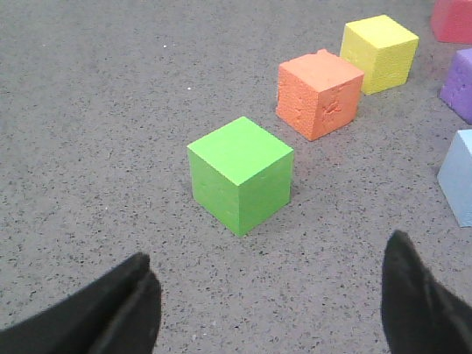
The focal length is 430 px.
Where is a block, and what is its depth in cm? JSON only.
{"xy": [240, 164], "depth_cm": 32.4}
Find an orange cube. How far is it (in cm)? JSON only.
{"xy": [320, 85], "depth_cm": 40.6}
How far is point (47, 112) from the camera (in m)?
0.46
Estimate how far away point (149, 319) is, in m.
0.10
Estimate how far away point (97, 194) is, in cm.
37.8
